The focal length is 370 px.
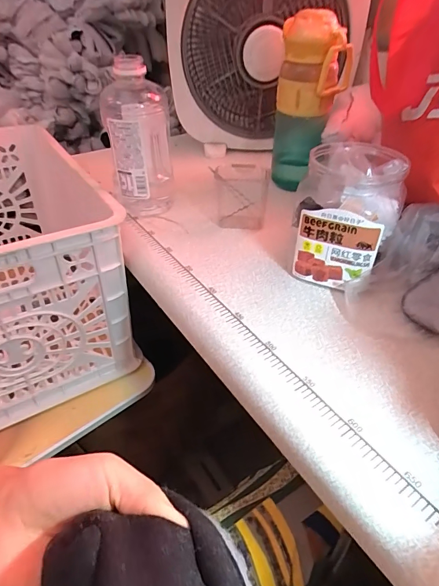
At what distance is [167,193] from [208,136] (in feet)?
0.730

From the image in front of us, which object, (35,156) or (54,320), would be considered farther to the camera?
(35,156)

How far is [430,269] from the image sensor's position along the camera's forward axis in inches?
15.16

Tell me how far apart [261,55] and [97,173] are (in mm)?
379

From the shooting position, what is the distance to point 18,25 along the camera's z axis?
96.0 cm

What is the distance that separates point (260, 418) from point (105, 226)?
0.279 m

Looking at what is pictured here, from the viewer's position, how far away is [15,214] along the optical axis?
81.5 centimetres

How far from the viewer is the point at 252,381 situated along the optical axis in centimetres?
33.4

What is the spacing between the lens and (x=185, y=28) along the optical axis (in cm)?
64.5

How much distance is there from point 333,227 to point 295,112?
0.830 feet

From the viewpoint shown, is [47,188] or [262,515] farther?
[47,188]

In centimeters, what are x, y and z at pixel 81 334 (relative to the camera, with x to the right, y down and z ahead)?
(-19.2, 5.7, 51.8)

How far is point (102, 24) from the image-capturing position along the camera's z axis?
0.955 metres

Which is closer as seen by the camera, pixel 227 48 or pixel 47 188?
pixel 227 48

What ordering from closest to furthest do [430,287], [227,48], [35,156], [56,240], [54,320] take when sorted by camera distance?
[430,287] < [56,240] < [54,320] < [227,48] < [35,156]

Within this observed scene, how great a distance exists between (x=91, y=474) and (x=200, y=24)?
2.558 ft

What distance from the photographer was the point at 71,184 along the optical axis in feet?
2.641

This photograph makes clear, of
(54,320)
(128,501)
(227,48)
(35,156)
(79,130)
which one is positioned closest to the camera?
(128,501)

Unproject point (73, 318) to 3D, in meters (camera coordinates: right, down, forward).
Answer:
(-0.194, 0.034, 0.495)

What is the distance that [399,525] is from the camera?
24.3 cm

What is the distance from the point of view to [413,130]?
15.17 inches

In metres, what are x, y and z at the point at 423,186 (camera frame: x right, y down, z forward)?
(0.204, -0.106, 0.372)

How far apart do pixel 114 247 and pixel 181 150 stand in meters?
0.400
